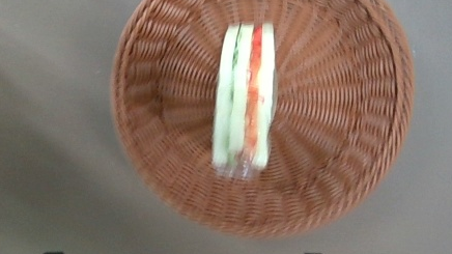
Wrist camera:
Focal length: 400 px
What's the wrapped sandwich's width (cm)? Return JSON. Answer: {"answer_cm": 5.0}
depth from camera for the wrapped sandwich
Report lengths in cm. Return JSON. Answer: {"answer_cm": 36.0}
